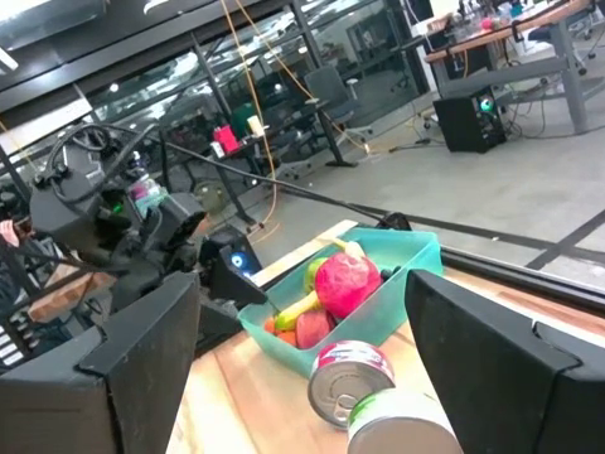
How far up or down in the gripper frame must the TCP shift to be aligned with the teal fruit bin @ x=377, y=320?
Around 227 mm down, I think.

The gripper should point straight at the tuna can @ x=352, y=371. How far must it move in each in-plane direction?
I'd say 63 mm right and 205 mm down.

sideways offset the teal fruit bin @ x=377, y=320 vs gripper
Around 115 mm right.

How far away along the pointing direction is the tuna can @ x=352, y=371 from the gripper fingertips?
About 211 mm.

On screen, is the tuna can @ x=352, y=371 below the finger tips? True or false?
True.

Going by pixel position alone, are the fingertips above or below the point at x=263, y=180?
In the image, the fingertips are below the point at x=263, y=180.

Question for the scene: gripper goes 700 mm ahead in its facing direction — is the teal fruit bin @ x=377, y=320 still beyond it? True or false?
False

